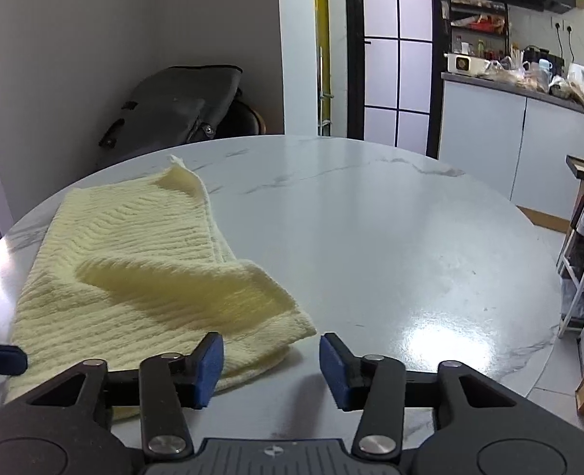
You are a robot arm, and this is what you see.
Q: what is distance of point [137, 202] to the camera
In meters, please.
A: Roughly 0.333 m
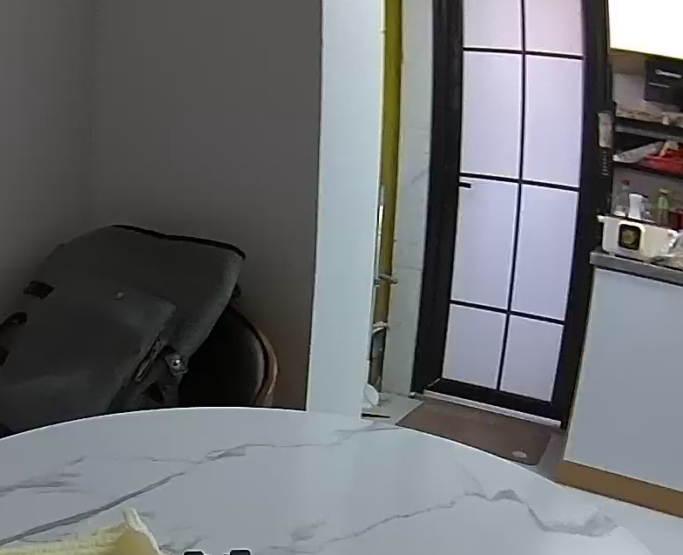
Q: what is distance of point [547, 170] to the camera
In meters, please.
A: Roughly 2.458 m
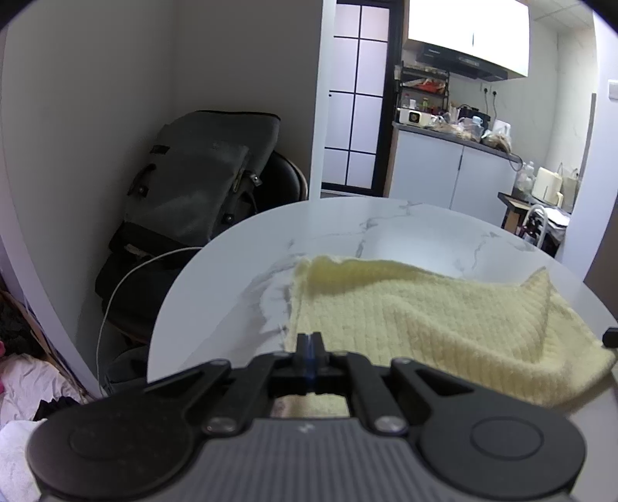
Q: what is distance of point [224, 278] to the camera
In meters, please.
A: Roughly 0.249 m
